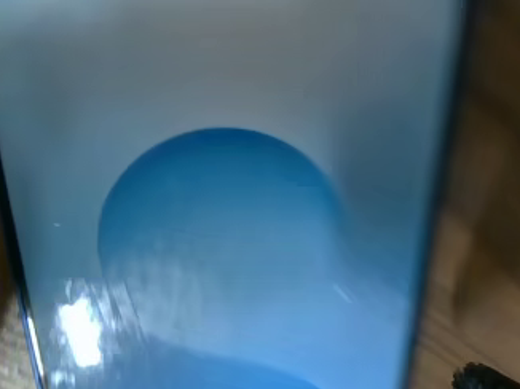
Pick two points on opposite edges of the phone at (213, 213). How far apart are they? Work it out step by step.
Actual size ≈ 7.6 cm
Edges: (2, 213), (433, 213)
Apparent size = 433 - 2 = 431 px
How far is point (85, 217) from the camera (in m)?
0.089
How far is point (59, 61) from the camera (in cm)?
7.9
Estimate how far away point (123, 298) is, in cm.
9.6
